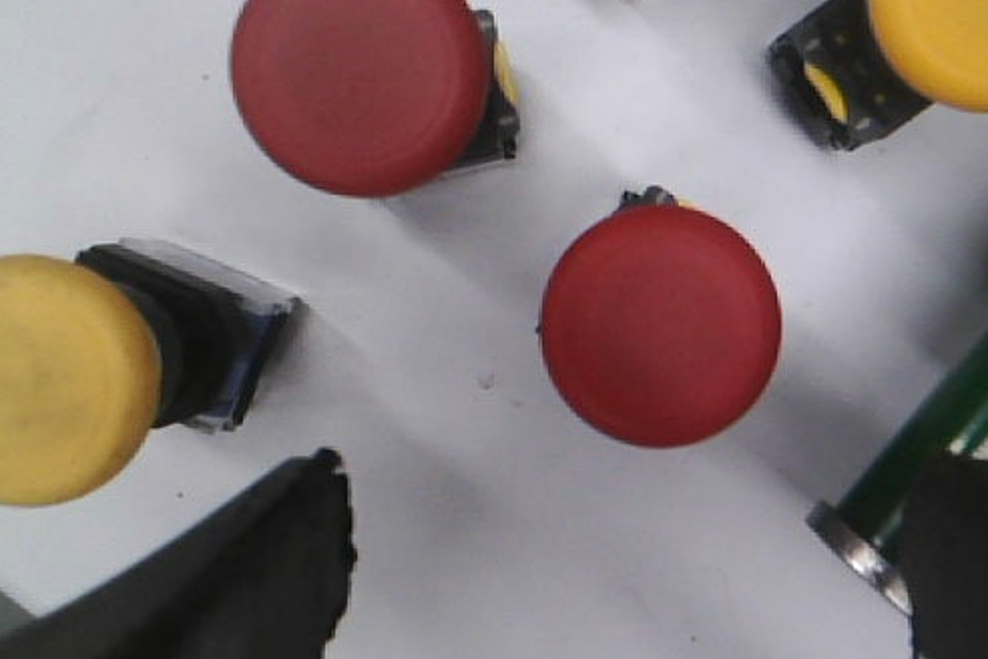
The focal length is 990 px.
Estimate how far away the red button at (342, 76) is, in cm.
14.7
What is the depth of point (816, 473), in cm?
23.5
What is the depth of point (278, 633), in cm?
9.3
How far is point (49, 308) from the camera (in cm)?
14.9
